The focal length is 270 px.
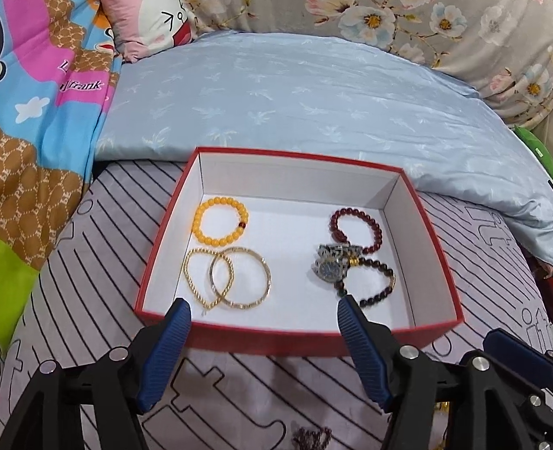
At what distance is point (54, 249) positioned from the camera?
0.727 feet

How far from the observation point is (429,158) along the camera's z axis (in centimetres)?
35.8

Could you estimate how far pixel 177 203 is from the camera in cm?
21.2

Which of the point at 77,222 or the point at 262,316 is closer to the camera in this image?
the point at 262,316

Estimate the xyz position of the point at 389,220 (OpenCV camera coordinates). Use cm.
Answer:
(13.4, -0.6, 29.6)

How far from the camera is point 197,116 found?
1.161 feet

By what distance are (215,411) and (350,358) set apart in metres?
0.114

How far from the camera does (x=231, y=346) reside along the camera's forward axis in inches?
6.76

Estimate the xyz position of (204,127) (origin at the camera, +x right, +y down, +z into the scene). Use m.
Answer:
(-0.097, -0.134, 0.337)

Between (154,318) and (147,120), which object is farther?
(147,120)

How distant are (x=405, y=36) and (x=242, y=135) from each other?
946 millimetres

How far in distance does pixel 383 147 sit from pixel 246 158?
210 millimetres

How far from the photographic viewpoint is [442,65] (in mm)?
811

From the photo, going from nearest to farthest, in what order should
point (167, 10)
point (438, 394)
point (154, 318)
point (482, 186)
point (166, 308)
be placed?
1. point (438, 394)
2. point (154, 318)
3. point (166, 308)
4. point (482, 186)
5. point (167, 10)

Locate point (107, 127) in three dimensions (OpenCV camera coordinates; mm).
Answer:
(-254, -150, 326)

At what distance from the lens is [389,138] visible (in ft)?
1.245

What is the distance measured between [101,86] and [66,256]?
32.9 centimetres

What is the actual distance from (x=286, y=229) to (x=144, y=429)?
22.9cm

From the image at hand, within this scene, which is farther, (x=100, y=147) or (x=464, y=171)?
(x=464, y=171)

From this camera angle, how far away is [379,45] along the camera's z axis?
833 mm

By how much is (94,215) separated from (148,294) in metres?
0.177

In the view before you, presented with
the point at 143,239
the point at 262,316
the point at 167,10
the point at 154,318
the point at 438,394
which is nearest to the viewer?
the point at 438,394

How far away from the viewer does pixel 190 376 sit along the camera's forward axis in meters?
0.170
